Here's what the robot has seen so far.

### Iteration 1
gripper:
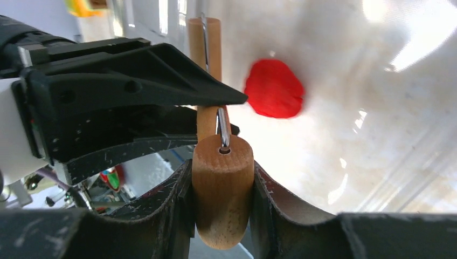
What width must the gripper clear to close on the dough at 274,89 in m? 0.061

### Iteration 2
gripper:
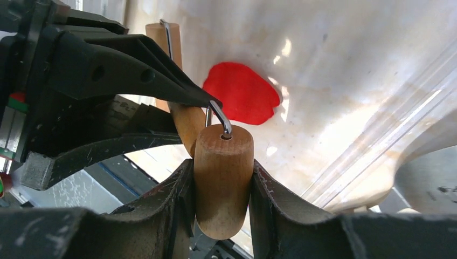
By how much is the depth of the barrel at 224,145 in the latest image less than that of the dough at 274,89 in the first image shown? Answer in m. 0.118
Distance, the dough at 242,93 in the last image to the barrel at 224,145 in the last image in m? 0.147
